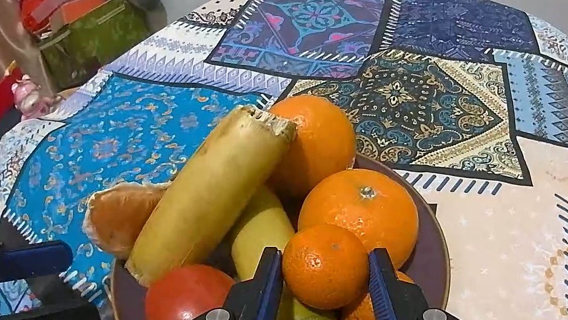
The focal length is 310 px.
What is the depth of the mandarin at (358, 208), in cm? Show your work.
Real size: about 5.8 cm
Edge pixels: (312, 190), (417, 231)
Size in pixels = sqrt((417 - 312)^2 + (231 - 190)^2) = 113 px
Distance from the camera = focal length * real size / size in pixels = 310 * 5.8 / 113 = 15.9 cm
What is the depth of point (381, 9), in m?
0.406
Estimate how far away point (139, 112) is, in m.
0.301
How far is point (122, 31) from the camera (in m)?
1.132
